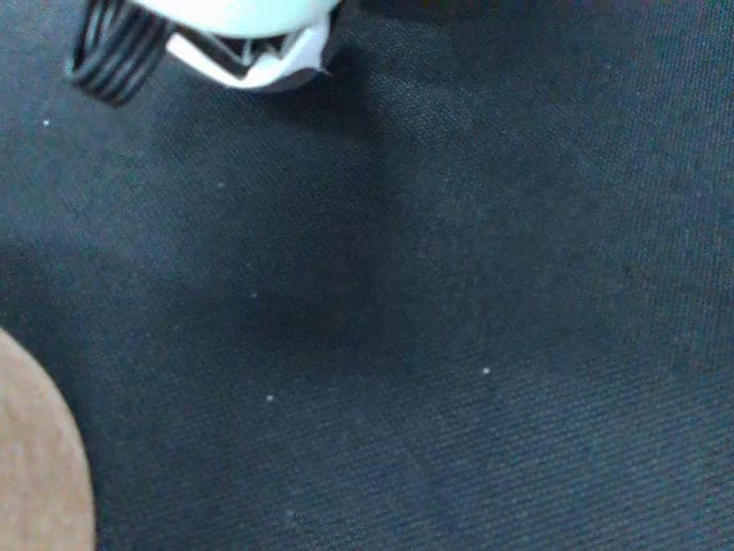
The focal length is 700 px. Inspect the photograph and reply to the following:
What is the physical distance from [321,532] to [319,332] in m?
0.03

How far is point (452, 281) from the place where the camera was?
9.9cm

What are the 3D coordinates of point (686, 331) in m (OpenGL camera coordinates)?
(0.042, -0.007, -0.094)

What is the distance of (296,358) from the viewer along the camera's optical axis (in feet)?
0.31

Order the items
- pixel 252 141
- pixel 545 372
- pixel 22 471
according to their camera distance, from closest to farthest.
pixel 22 471 → pixel 545 372 → pixel 252 141

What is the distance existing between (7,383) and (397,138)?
6.7 centimetres

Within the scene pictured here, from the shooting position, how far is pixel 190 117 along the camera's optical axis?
0.12m

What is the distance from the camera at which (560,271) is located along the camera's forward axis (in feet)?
0.33

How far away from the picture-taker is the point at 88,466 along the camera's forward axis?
0.288 feet

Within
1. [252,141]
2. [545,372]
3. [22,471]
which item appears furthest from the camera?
[252,141]

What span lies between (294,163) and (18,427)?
57 mm

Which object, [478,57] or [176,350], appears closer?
[176,350]

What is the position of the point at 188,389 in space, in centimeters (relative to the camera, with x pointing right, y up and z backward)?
(-2.4, -1.5, -9.2)

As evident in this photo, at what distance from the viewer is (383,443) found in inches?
3.47

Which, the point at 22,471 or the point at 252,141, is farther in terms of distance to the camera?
the point at 252,141

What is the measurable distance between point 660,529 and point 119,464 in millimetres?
65

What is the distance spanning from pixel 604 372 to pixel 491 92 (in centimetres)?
5.1

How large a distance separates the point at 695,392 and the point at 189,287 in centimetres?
6.9

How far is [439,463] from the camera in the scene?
8.7 centimetres

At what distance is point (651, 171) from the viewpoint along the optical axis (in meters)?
0.11

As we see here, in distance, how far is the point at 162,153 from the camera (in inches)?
4.44

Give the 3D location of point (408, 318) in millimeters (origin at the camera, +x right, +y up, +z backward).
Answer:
(5, -6, -97)
